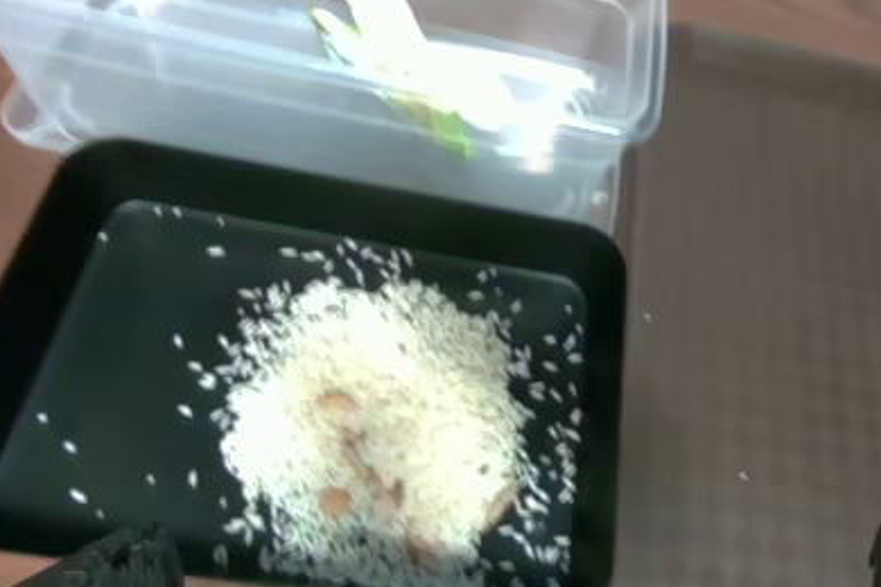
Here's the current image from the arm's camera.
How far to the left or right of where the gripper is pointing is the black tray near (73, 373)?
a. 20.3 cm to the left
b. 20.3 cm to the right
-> a.
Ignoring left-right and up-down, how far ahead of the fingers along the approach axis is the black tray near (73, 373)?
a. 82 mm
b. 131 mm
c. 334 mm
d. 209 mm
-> d.
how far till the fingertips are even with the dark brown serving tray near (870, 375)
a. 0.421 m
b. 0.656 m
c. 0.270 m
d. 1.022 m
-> c.
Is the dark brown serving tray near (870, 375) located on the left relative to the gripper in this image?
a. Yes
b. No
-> b.
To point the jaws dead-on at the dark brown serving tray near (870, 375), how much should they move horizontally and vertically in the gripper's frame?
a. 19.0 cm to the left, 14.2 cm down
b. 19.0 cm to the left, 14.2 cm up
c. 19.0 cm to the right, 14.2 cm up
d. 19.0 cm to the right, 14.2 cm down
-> d.
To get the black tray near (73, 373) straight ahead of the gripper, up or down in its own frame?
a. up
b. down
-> b.
